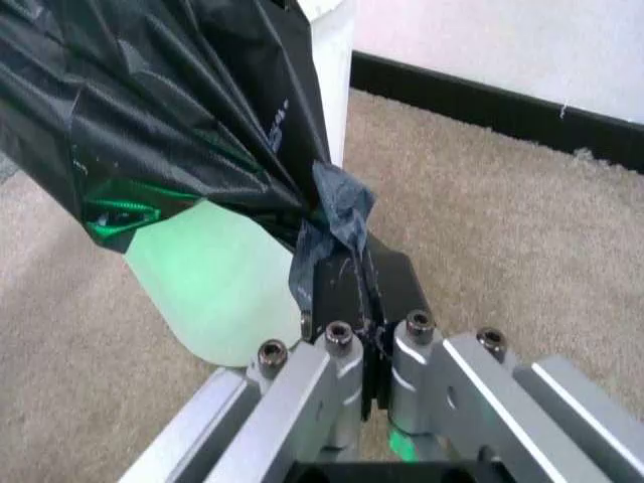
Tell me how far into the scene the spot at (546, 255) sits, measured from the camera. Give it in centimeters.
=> 38.4 cm.
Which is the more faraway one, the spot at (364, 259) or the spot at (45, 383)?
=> The spot at (45, 383).
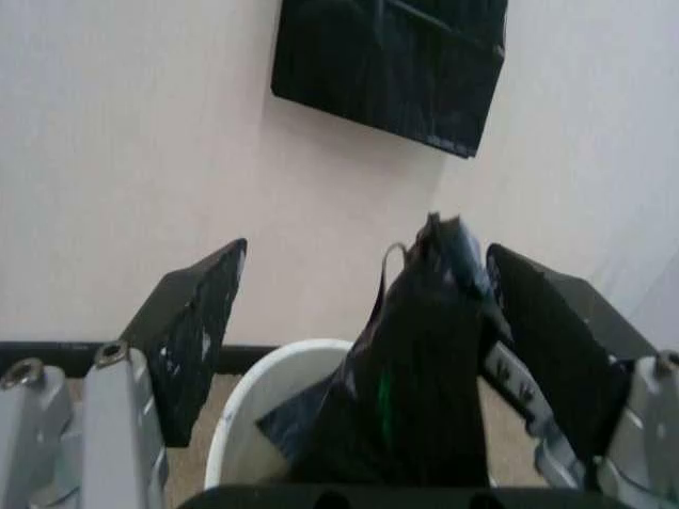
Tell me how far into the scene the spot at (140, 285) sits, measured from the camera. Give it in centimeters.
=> 51.0 cm.
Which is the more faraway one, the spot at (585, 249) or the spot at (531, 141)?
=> The spot at (585, 249).
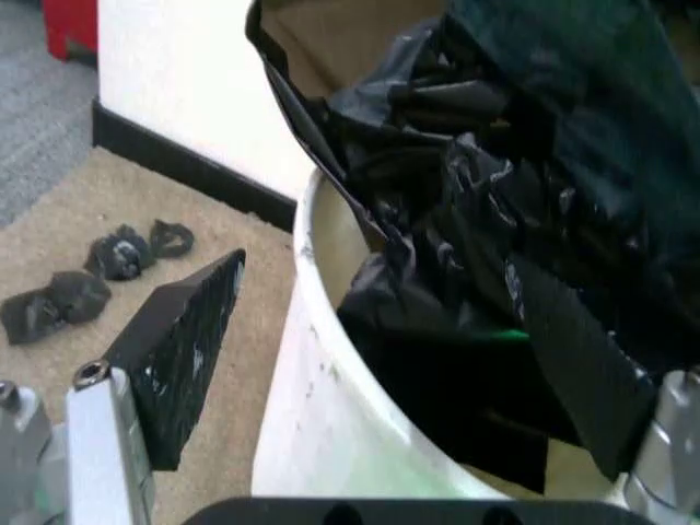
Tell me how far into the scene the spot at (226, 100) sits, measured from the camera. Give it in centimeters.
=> 54.4 cm.
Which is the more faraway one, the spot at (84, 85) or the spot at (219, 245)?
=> The spot at (84, 85).
